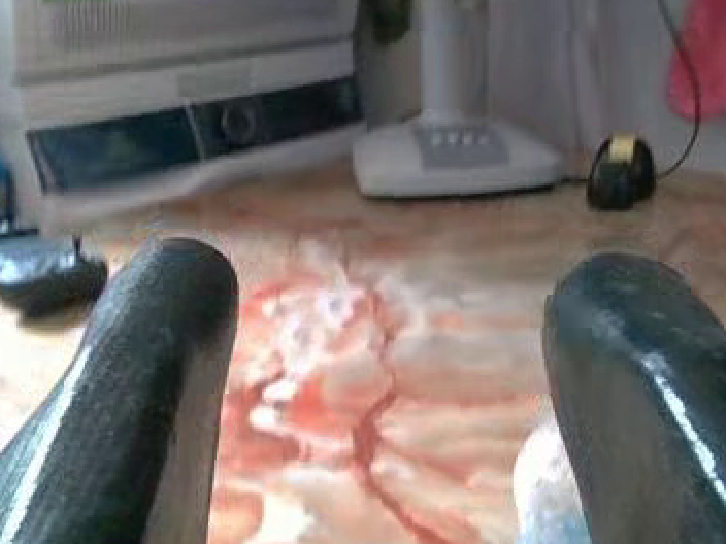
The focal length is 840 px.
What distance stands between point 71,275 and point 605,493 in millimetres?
620

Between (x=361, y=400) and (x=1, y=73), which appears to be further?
(x=1, y=73)

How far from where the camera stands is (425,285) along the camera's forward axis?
2.210 ft

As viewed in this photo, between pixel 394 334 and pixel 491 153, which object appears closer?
pixel 394 334

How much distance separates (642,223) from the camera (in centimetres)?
80.7

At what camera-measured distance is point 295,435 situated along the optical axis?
0.475m

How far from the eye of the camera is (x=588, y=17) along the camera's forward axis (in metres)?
1.061

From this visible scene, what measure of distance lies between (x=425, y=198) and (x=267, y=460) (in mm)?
519

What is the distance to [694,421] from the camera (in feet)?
0.232

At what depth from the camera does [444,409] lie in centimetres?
49.5

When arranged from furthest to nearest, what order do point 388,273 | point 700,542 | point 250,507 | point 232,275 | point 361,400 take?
point 388,273
point 361,400
point 250,507
point 232,275
point 700,542

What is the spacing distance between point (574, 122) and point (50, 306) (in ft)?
2.404

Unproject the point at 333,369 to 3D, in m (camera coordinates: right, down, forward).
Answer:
(-0.019, 0.063, 0.544)

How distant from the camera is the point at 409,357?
0.558 meters

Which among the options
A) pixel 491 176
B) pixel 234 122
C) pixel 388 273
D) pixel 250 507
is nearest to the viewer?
pixel 250 507

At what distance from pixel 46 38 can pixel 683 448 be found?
100.3 centimetres

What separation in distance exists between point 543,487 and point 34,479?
0.224 metres

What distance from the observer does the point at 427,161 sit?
2.991ft

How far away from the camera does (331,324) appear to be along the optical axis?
23.95 inches

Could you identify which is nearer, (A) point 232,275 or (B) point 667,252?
(A) point 232,275

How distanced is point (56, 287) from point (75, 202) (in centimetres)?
37.5

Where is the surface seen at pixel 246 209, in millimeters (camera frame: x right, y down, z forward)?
(-128, -70, 918)

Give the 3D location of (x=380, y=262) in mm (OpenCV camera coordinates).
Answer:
(15, -9, 727)
